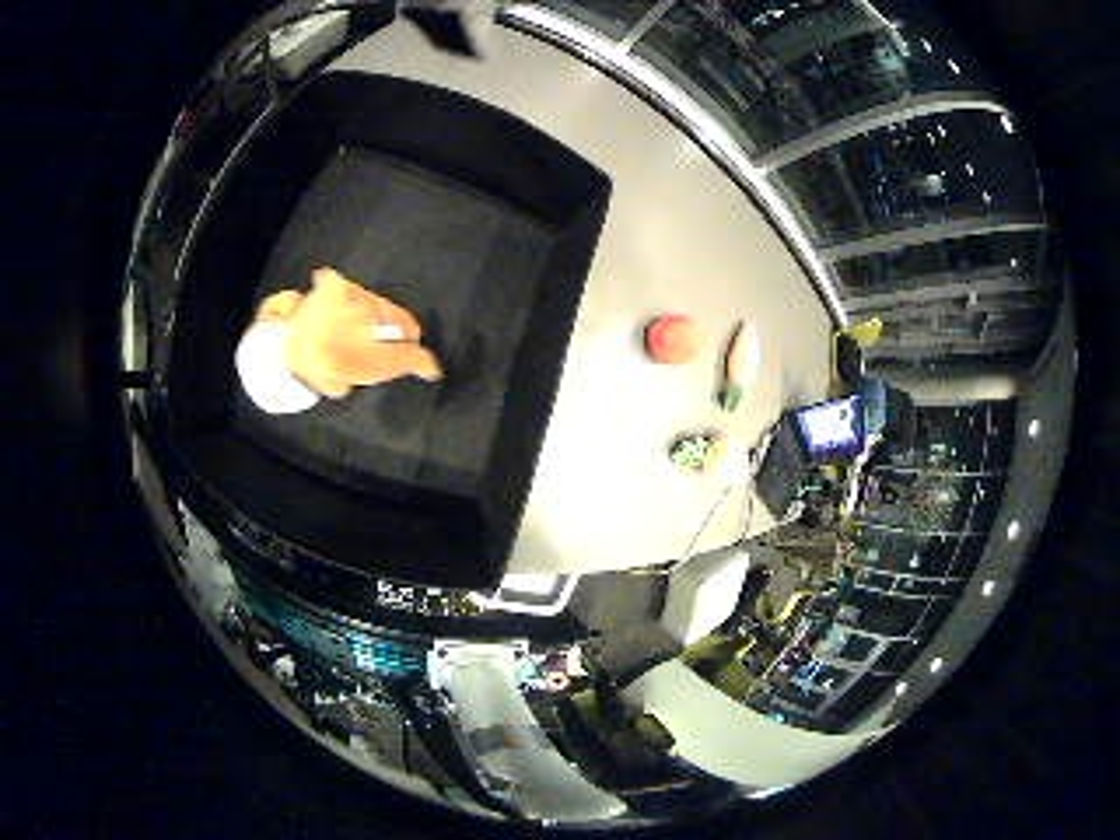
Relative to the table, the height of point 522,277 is 0 mm.
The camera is 325 mm above the table.
